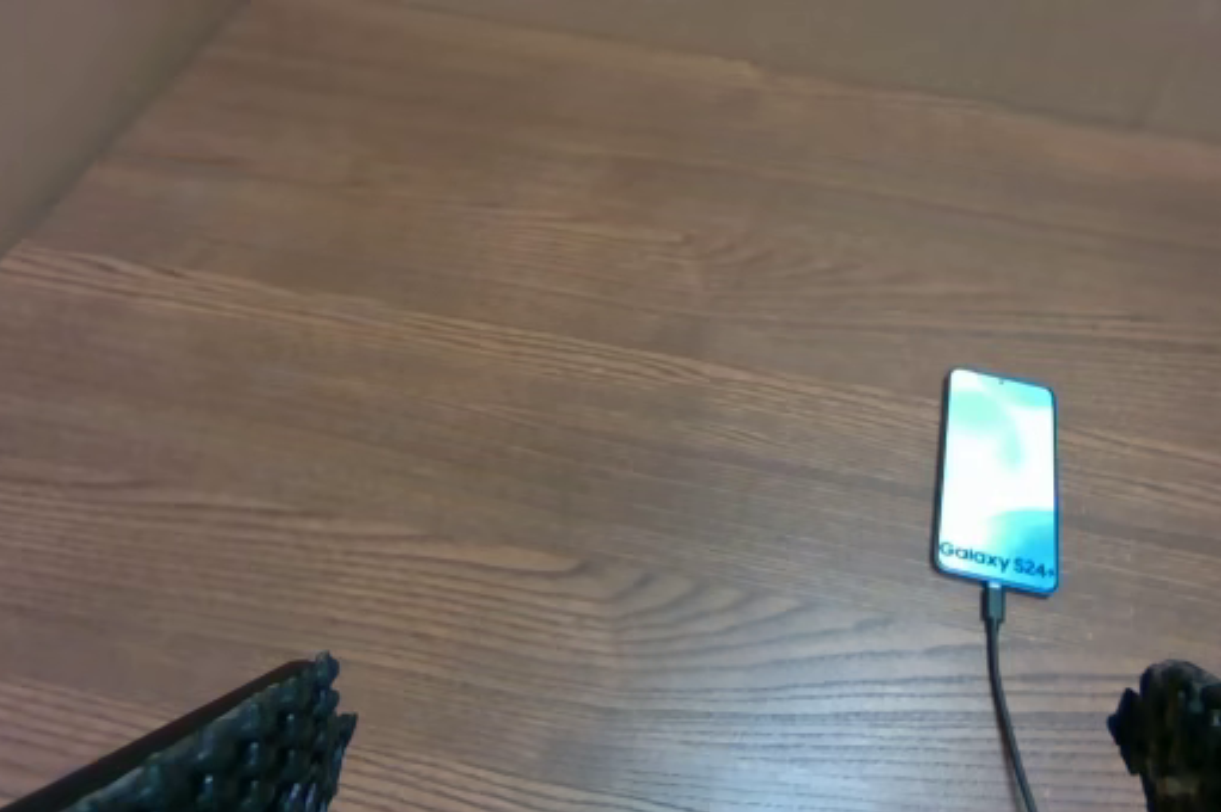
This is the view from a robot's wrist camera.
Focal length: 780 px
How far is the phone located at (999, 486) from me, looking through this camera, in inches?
19.5 inches.
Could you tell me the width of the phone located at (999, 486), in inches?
3.1 inches.
